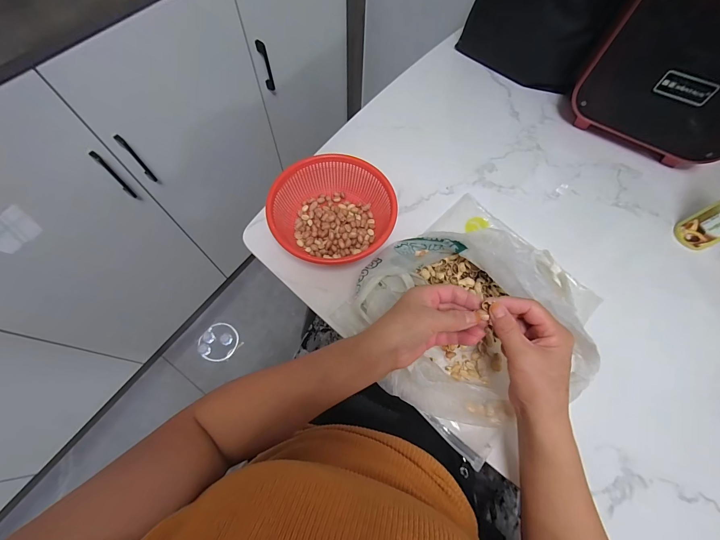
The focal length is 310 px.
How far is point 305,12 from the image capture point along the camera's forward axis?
814 millimetres

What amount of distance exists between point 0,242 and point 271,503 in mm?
862

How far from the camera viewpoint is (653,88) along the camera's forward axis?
1.564 ft

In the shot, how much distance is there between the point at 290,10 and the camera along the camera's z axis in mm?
772

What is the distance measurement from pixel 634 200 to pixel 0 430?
1.52m

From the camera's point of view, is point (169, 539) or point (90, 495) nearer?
point (169, 539)

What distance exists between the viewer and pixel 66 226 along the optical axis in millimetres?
791

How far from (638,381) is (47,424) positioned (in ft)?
4.59

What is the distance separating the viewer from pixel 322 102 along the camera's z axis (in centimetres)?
104.8

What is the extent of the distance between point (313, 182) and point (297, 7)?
599 millimetres

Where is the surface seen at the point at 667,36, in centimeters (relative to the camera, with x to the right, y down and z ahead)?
(43.3, -32.9, 43.9)

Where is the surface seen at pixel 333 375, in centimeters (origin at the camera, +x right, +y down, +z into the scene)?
(-2.6, 10.3, 30.3)

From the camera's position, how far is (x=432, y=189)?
52.4 centimetres

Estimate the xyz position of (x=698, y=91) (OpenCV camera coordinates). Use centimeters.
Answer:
(49.4, -26.1, 45.3)

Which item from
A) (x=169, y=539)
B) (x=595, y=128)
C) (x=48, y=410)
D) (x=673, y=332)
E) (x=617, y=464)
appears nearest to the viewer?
(x=169, y=539)

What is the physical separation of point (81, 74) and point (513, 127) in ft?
2.44

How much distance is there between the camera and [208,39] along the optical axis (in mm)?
634

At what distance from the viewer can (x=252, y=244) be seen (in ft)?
1.55

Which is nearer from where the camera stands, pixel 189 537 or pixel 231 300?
pixel 189 537

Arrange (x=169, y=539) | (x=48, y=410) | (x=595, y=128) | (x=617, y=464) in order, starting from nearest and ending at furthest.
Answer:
(x=169, y=539) → (x=617, y=464) → (x=595, y=128) → (x=48, y=410)

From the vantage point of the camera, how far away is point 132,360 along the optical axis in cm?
102.0

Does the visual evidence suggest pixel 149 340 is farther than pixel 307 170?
Yes

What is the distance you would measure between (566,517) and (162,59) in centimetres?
88.6
